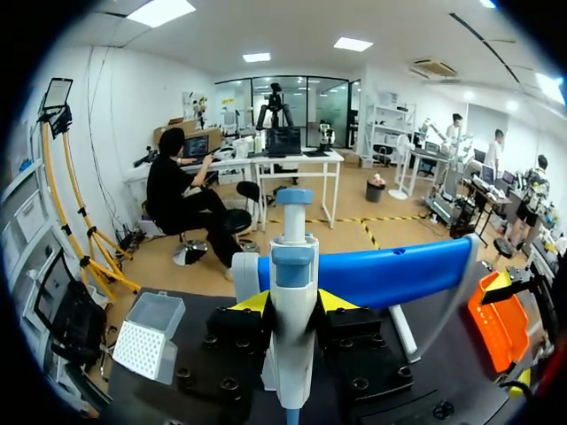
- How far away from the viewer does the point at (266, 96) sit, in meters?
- 4.520 meters
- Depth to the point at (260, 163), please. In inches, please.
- 59.4 inches
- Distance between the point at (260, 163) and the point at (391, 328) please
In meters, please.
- 1.471 meters
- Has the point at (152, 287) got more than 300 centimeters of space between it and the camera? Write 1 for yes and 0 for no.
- 0
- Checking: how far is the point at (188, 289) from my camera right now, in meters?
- 1.273 meters
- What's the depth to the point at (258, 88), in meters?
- 4.373 meters
